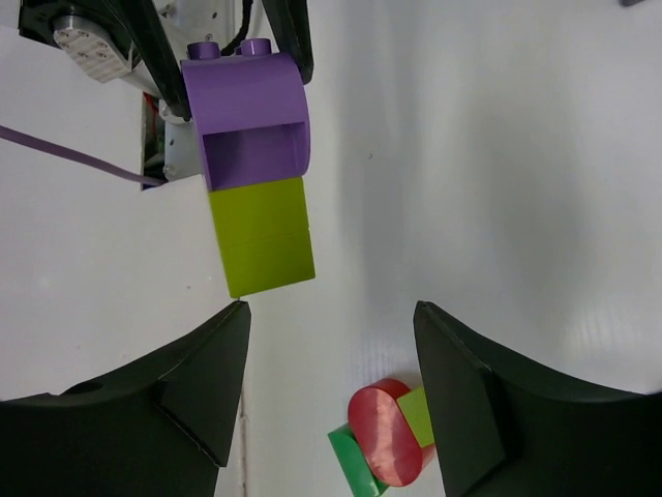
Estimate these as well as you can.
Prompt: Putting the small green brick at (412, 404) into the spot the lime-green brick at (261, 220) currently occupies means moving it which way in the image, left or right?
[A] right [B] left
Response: B

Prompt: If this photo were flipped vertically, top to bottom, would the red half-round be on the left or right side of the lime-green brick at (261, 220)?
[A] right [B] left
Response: A

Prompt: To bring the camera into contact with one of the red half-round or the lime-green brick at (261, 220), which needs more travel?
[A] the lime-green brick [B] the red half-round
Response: B

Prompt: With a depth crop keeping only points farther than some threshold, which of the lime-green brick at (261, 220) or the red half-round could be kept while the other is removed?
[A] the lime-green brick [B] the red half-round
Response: B

